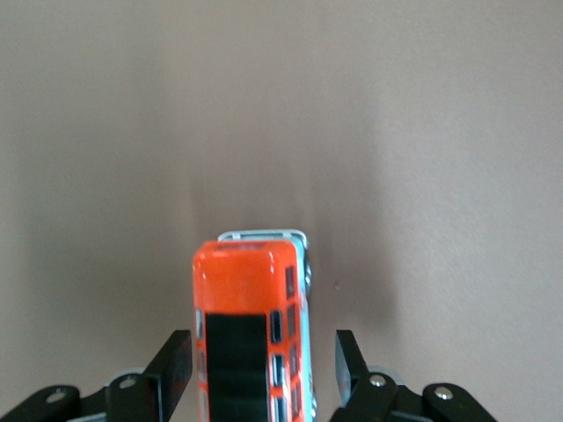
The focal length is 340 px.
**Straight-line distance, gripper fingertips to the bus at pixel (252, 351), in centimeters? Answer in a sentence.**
The distance from the fingertips to the bus at pixel (252, 351) is 3.1 cm.

